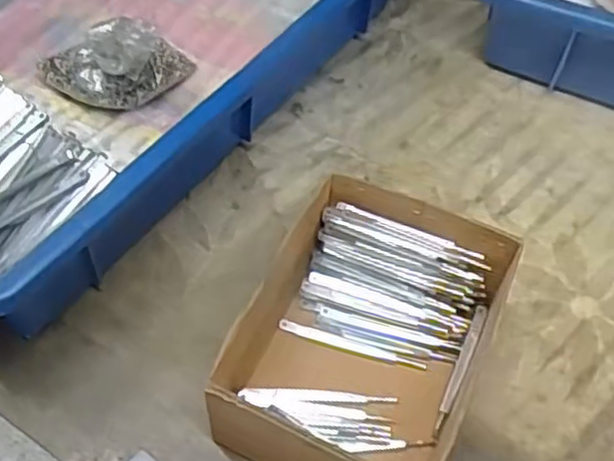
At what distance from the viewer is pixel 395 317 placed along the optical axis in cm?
41.7

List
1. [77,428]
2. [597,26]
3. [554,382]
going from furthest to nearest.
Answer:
[597,26], [554,382], [77,428]

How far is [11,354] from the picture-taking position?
1.301 ft

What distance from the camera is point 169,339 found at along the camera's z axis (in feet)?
1.36

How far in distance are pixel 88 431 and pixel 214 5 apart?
1.165ft

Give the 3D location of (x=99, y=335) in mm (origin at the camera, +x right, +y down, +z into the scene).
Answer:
(-124, 62, 412)

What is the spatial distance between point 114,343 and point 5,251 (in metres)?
0.08

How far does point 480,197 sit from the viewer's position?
0.49 meters

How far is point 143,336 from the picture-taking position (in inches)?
16.36

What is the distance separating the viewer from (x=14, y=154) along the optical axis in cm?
38.7

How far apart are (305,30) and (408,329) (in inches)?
8.13

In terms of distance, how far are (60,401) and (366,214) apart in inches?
7.92

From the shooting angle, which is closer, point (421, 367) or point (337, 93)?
point (421, 367)

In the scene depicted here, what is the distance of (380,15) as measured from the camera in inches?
22.98

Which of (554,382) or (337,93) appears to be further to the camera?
(337,93)

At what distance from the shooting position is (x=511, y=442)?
15.48 inches

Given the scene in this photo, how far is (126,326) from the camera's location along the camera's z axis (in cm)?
41.9

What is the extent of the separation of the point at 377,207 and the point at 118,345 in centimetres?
17.0

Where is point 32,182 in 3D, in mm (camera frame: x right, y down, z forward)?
(-153, -27, 380)

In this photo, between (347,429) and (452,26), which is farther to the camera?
(452,26)

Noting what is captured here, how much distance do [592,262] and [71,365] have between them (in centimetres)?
32.1

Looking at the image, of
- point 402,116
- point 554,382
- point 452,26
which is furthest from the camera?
point 452,26

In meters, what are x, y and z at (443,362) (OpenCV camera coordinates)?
(0.074, 0.074, 0.411)
